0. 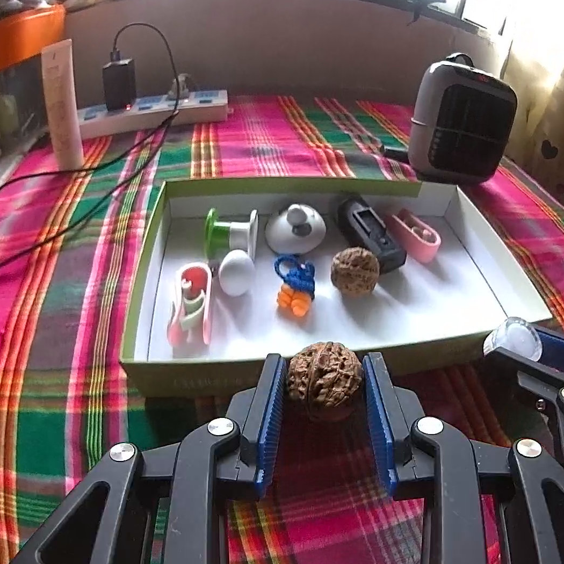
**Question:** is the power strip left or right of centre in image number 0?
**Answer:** left

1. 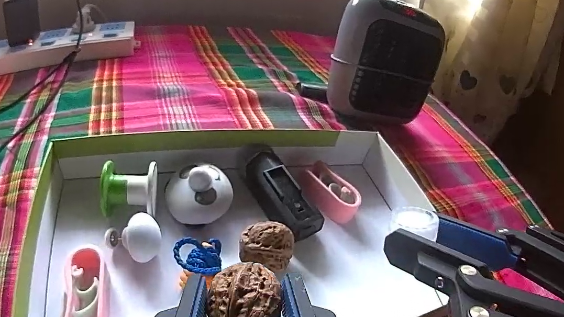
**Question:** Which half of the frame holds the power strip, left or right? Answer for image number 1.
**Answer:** left

